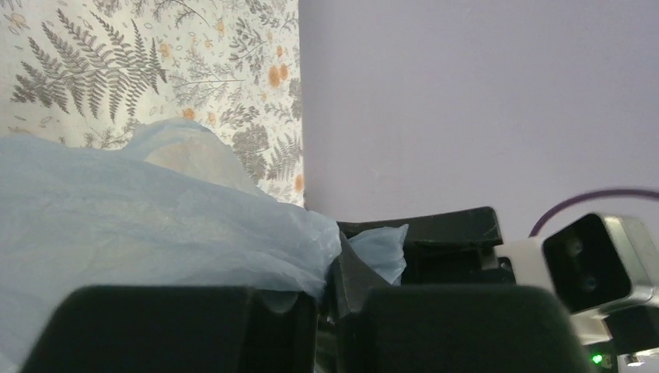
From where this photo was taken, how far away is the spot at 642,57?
57.7cm or so.
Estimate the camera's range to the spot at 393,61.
It's about 72.0cm away.
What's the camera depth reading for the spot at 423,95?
Depth: 71.7cm.
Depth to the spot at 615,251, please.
Approximately 14.9cm.
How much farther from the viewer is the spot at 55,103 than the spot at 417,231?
Around 10.0cm, I think.
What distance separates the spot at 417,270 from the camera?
The camera is 19.6cm from the spot at 417,270.
